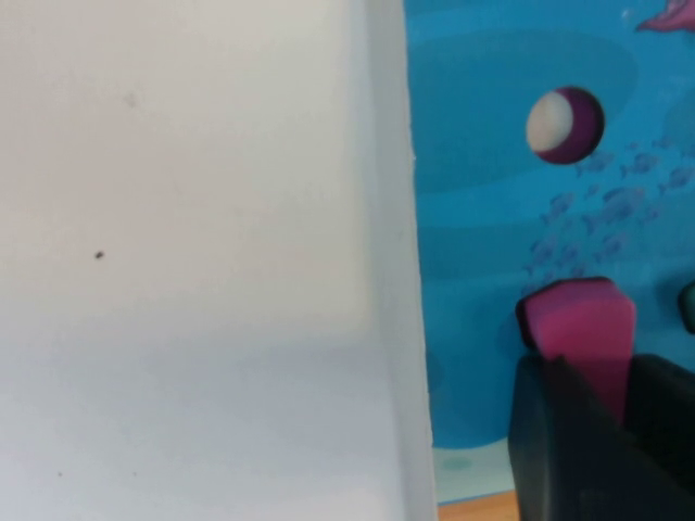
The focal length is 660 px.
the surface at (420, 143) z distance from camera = 107 millimeters.
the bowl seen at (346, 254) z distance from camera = Not in this picture.
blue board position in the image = (489, 218)
